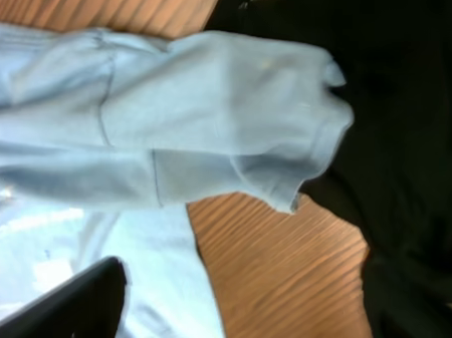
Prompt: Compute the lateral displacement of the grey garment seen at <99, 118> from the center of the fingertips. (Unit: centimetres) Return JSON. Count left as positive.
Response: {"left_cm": 9.9}

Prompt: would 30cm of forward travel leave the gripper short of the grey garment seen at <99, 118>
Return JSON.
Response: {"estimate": false}

